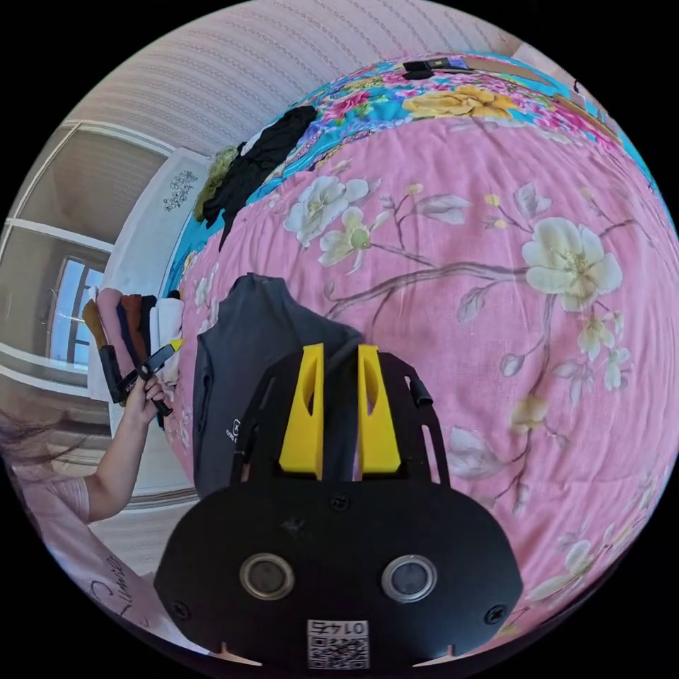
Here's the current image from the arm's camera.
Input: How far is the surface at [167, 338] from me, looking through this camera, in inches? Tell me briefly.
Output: The surface at [167, 338] has a depth from the camera of 17.4 inches.
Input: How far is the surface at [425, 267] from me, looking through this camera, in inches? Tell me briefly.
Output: The surface at [425, 267] has a depth from the camera of 5.0 inches.
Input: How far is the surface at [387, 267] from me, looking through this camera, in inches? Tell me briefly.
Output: The surface at [387, 267] has a depth from the camera of 5.6 inches.
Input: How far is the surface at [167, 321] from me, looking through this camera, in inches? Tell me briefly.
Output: The surface at [167, 321] has a depth from the camera of 17.2 inches.
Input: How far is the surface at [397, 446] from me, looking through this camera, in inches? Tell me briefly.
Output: The surface at [397, 446] has a depth from the camera of 2.5 inches.
